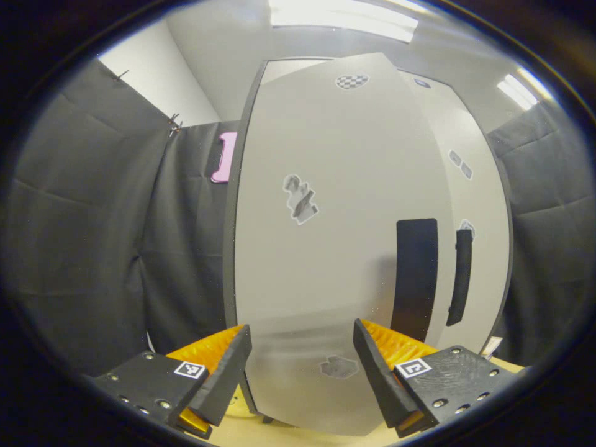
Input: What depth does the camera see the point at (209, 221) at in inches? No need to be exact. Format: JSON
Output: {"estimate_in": 34}
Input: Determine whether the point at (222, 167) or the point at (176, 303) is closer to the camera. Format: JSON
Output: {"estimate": "point at (176, 303)"}
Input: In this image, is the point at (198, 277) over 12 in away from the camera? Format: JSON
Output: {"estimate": true}
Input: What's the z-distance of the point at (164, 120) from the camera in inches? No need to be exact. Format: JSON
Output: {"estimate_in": 35}
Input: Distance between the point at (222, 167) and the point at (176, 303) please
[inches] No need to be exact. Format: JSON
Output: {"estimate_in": 32}
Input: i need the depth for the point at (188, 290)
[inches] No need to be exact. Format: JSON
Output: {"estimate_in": 30}
